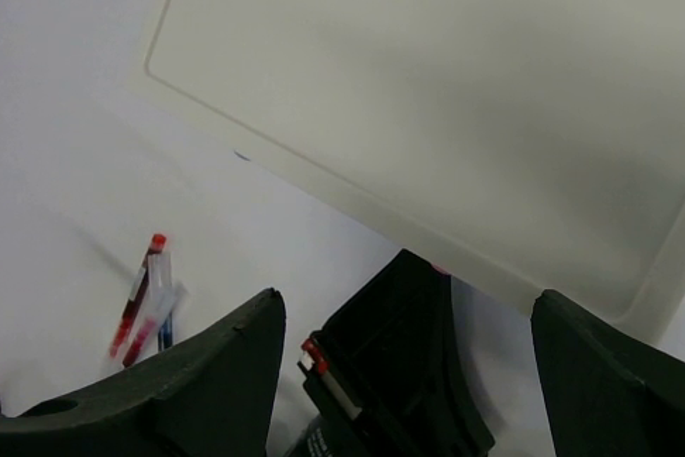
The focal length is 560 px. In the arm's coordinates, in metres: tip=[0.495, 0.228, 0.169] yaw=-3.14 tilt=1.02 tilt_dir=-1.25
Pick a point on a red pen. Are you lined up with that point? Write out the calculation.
Red pen: at (157, 246)
Where the gripper would land if it went straight down: (441, 297)
Offset right in the picture ≈ -0.319 m
Offset up in the picture ≈ 0.028 m
Picture right, in the arm's axes = (cos(yaw), sin(yaw)) = (cos(-3.14), sin(-3.14)) = (-1.000, -0.002)
Picture up, in the arm's axes = (-sin(yaw), cos(yaw)) = (0.002, -1.000)
Move = offset right × picture right + offset up × picture up = -0.319 × (-1.000, -0.002) + 0.028 × (0.002, -1.000) = (0.319, -0.027) m
Target = tip + move = (0.495, 0.228) + (0.319, -0.027) = (0.814, 0.201) m
Length of the move = √(0.319² + (-0.027)²) = 0.320 m
Lined up (within 0.02 m)? 0.320 ≥ 0.02, so no
